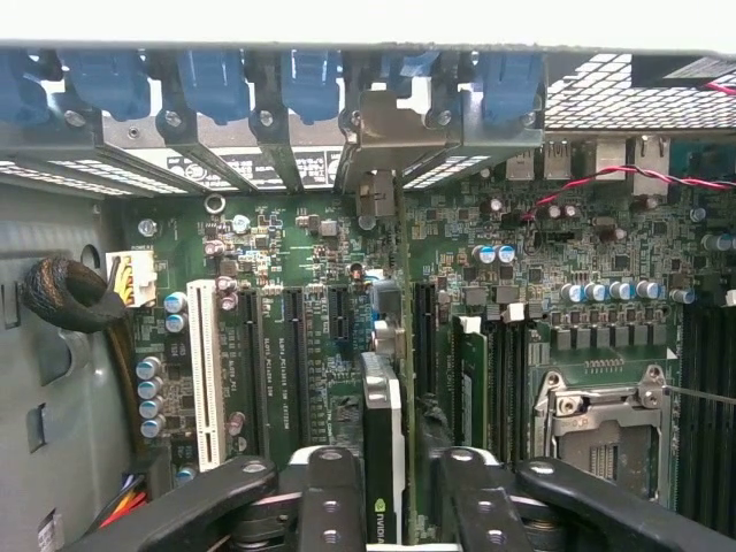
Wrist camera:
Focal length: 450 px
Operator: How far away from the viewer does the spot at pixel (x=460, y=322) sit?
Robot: 21.2 centimeters or so.
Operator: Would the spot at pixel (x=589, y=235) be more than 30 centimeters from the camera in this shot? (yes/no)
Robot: no
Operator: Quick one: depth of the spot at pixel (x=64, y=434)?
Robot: It's about 16.6 centimeters away.
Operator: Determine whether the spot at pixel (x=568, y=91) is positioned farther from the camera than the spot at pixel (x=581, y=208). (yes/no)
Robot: no
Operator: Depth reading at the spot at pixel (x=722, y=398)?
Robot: The depth is 20.8 centimeters.
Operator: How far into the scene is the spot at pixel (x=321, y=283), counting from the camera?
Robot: The depth is 21.6 centimeters.
